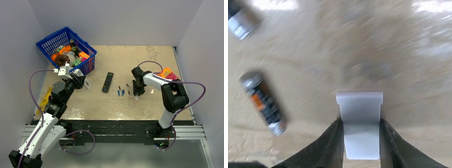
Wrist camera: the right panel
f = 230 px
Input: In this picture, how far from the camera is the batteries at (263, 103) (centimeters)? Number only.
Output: 13.1
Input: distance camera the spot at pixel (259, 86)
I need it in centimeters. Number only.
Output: 12.7
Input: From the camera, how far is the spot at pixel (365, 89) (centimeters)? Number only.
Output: 13.0
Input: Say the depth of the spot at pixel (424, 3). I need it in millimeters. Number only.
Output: 98
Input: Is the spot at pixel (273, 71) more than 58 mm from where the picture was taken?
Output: Yes
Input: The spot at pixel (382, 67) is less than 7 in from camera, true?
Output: Yes
